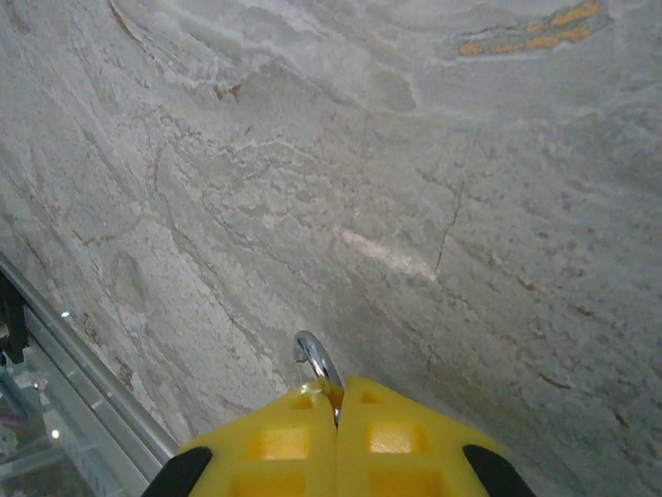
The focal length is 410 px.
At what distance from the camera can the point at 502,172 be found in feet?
0.251

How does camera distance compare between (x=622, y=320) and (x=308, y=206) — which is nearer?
(x=622, y=320)

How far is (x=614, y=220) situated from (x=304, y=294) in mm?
77

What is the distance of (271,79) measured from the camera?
10.5 centimetres

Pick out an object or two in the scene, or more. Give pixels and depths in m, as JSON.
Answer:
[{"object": "curved silver shackle", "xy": [318, 362], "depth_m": 0.100}]

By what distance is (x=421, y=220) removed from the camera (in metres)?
0.089

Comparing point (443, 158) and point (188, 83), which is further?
point (188, 83)

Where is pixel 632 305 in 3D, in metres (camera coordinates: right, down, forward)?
(0.052, 0.010, 0.069)

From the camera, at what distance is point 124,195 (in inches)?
6.62

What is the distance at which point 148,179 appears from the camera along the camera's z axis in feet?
0.505

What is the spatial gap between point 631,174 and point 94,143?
19.0cm

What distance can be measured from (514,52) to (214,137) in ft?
0.286

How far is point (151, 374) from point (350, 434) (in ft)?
0.520

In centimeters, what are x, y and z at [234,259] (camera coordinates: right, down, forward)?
(-3.3, 0.4, 13.3)

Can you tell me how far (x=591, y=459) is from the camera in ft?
0.261

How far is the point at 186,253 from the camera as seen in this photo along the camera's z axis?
15.0cm

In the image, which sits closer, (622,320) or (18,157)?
(622,320)

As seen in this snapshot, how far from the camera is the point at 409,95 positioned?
0.275 ft
